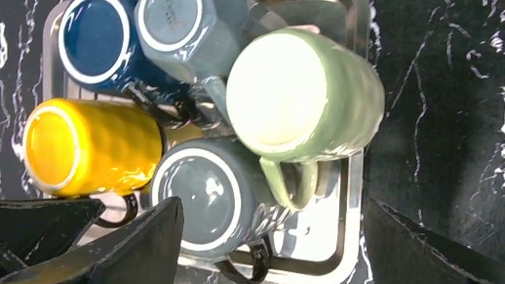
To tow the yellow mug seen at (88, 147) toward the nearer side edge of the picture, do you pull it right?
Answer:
no
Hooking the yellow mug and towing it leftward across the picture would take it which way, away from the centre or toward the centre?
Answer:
away from the centre
